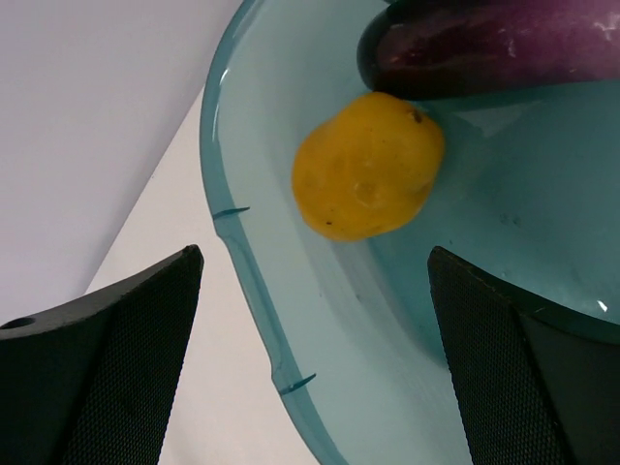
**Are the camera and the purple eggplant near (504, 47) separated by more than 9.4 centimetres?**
Yes.

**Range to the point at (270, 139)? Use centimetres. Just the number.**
29.0

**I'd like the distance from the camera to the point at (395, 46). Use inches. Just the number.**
6.6

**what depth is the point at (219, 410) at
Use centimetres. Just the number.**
40.6

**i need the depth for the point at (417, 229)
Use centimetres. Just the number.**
22.2

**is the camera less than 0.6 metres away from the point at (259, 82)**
Yes.

